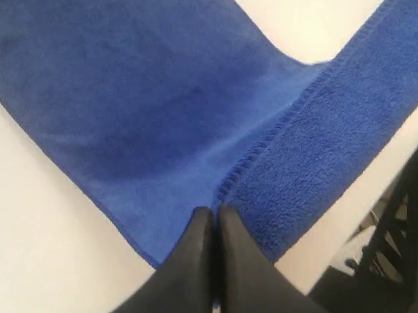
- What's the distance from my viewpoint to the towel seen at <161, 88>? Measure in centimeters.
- It's roughly 38.0 centimeters from the lens.
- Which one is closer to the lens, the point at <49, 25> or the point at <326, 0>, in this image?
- The point at <49, 25>, I think.
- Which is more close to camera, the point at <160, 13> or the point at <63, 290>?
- The nearer one is the point at <63, 290>.
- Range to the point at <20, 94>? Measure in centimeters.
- The depth is 34.3 centimeters.
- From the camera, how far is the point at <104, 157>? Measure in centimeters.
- 34.6 centimeters from the camera.
